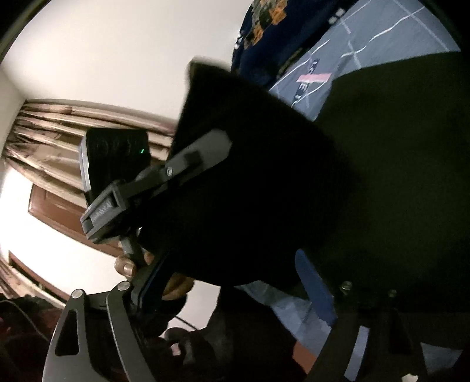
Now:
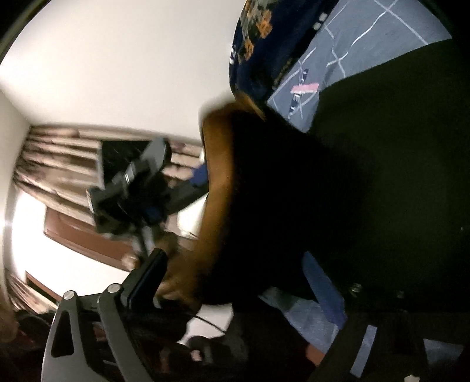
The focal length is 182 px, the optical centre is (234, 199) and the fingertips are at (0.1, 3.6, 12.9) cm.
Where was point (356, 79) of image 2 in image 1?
[372, 71]
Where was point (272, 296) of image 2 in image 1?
[262, 292]
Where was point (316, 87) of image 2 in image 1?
[328, 76]
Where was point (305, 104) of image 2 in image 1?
[312, 93]
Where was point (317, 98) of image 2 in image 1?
[327, 87]
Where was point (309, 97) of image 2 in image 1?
[318, 86]
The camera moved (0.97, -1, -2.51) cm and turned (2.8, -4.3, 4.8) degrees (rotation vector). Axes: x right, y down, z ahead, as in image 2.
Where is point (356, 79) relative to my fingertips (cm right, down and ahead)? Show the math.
Match in image 1: (372, 71)
Lens distortion: too large to triangulate
Estimated depth ≈ 11.6 cm
Right of the camera ≈ 11.9 cm
Down from the camera ≈ -11.7 cm
From the fingertips = (right, down, depth) - fingertips = (11.9, -11.7, 11.6) - (0.1, 3.6, 12.9) = (11.8, -15.3, -1.3) cm
If I closed now, would that point be between the fingertips? no
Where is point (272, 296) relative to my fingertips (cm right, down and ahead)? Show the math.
Match in image 1: (262, 292)
Lens distortion: too large to triangulate
Estimated depth ≈ 22.5 cm
Right of the camera ≈ 5.4 cm
Down from the camera ≈ 13.5 cm
From the fingertips = (right, down, depth) - fingertips = (5.4, 13.5, 22.5) - (0.1, 3.6, 12.9) = (5.3, 9.9, 9.6) cm
If I closed now, would that point be between the fingertips? no
